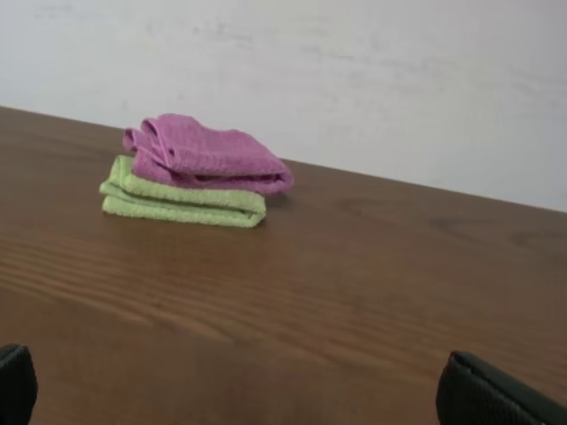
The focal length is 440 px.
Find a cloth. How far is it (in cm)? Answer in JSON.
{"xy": [143, 199], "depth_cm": 43.7}
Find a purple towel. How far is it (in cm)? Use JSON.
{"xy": [192, 157], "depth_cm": 41.9}
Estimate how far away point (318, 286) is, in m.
0.391
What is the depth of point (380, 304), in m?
0.381
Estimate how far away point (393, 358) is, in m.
0.329
